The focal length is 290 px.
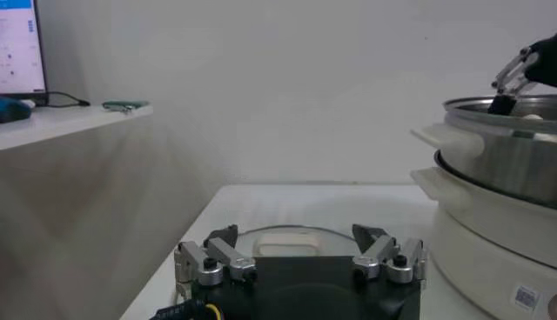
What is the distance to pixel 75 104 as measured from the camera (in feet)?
2.01

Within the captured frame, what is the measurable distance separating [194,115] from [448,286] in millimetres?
596

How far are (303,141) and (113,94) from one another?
0.47 m

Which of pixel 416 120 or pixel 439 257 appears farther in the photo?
pixel 416 120

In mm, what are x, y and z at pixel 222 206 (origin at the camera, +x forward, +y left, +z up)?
(595, 122, -91)

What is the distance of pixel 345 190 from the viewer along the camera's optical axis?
0.66 metres

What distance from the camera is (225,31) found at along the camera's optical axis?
2.053 ft

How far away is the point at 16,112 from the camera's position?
0.41 m

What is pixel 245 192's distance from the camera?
25.96 inches

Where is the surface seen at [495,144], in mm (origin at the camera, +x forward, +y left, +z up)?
(273, -207, 17)

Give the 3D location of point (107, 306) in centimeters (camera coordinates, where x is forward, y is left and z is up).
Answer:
(87.4, 53.7, -44.4)

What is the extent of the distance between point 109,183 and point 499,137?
0.83 metres

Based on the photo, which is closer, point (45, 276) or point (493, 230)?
point (493, 230)

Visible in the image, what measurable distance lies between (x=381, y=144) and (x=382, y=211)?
6.92 inches

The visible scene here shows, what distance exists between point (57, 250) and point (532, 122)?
1090mm

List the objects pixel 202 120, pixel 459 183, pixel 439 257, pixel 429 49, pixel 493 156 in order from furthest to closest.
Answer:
pixel 202 120
pixel 429 49
pixel 439 257
pixel 459 183
pixel 493 156

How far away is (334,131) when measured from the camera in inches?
26.05

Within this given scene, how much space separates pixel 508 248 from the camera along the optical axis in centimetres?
28.0

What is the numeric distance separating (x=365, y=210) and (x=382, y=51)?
1.101 ft

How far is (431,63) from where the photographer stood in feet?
1.96

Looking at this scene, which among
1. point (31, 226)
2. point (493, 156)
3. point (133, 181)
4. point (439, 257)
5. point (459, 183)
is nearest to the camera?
point (493, 156)

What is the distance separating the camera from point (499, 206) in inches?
10.95
